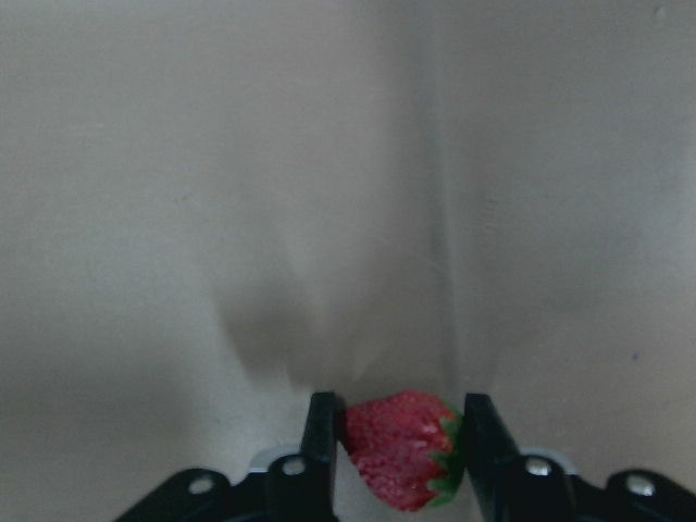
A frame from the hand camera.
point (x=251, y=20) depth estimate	13.2 centimeters
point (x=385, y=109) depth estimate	14.0 centimeters
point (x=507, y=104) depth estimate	14.5 centimeters
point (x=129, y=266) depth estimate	14.1 centimeters
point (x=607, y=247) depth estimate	15.9 centimeters
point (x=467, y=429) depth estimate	13.9 centimeters
